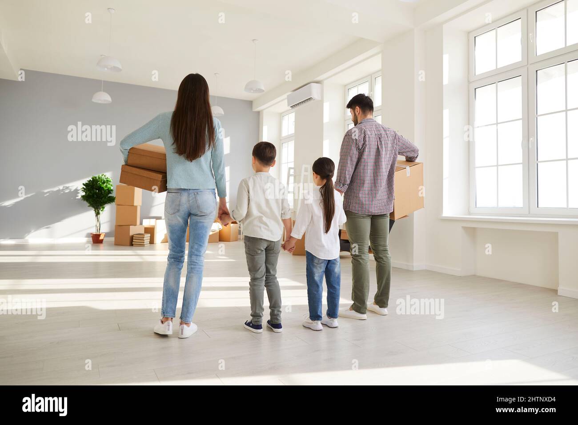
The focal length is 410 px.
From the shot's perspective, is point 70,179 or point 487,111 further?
point 70,179

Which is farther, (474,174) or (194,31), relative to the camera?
(194,31)

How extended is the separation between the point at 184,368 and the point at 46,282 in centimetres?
248

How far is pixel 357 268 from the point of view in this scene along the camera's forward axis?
8.07 feet

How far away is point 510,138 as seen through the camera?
13.1 feet

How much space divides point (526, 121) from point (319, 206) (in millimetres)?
2742

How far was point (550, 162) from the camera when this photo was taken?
3646mm

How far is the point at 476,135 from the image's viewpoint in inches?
174

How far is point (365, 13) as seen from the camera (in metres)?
4.30

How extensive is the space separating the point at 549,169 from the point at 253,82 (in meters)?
3.81

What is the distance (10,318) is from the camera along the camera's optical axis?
236cm

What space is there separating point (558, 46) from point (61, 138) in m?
7.56

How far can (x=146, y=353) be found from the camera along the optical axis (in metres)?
1.83

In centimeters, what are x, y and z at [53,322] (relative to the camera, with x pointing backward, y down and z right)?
(-230, 63, -134)

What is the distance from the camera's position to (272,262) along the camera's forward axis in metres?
2.13

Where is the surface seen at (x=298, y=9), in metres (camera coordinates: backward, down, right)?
(-4.18, -2.09, 0.09)

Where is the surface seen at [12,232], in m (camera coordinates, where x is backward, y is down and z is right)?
(-7.10, 0.35, -4.82)

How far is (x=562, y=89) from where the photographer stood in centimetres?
355

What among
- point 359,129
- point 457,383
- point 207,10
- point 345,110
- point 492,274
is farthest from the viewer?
point 345,110

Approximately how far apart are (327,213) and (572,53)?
287 cm

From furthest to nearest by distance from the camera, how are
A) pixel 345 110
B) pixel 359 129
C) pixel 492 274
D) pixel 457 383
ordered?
pixel 345 110, pixel 492 274, pixel 359 129, pixel 457 383

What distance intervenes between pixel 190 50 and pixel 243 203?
489 cm

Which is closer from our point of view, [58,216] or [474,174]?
[474,174]
